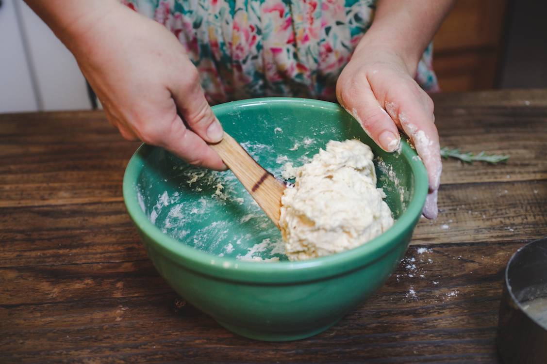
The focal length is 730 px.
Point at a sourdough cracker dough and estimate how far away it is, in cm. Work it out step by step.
Location: (333, 203)
Edges: (292, 260), (370, 150)
Size in pixels = sqrt((370 - 292)^2 + (260 - 150)^2) = 135 px
Physical size ≈ 10.7 cm
Distance = focal length * physical size / size in pixels = 730 * 10.7 / 135 = 57.9 cm
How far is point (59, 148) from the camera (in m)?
0.814
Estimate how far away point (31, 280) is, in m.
0.629
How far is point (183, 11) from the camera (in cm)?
76.1
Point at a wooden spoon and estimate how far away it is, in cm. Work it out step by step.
Location: (252, 176)
Edges: (221, 140), (278, 228)
Size in pixels = sqrt((278 - 221)^2 + (228 - 140)^2) = 105 px
Physical size ≈ 8.8 cm
Distance = focal length * physical size / size in pixels = 730 * 8.8 / 105 = 61.2 cm
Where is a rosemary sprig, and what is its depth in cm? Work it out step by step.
Location: (473, 156)
Edges: (440, 152), (507, 159)
Size in pixels = sqrt((507 - 440)^2 + (159 - 152)^2) = 67 px
Physical size ≈ 7.0 cm
Distance = focal length * physical size / size in pixels = 730 * 7.0 / 67 = 76.3 cm
